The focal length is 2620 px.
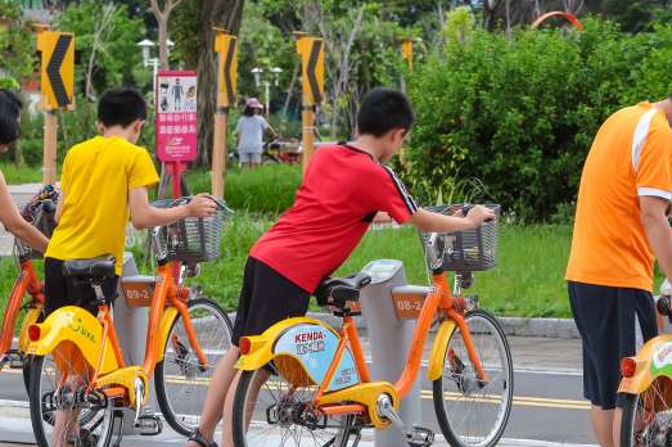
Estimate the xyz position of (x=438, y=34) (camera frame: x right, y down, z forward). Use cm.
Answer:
(175, -322, 4463)

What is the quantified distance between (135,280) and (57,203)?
71 centimetres

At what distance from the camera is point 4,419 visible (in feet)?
47.9

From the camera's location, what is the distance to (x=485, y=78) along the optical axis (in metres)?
29.8

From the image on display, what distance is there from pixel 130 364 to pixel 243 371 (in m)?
3.01

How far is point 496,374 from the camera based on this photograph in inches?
510

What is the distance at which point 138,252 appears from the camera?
2562 centimetres

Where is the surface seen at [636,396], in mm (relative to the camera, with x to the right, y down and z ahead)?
(1113, 639, 9690)

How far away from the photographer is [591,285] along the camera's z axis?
33.4ft

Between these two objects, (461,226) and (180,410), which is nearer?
(461,226)

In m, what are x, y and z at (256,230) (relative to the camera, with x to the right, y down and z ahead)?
(-0.81, 0.07, 26.66)

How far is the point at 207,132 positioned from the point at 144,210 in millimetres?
42309

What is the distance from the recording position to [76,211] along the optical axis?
12.4m

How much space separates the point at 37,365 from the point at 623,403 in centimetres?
297

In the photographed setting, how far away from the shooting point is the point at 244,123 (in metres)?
50.0

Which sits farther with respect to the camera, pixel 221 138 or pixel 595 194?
pixel 221 138

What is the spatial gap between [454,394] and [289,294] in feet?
5.09

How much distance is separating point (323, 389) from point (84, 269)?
1.50 meters

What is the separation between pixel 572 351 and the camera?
19585 mm

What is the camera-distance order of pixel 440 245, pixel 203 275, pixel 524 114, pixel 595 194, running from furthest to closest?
1. pixel 524 114
2. pixel 203 275
3. pixel 440 245
4. pixel 595 194

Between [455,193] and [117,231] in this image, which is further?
[455,193]

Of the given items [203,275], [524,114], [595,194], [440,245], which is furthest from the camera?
[524,114]

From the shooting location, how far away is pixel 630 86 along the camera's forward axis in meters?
28.6
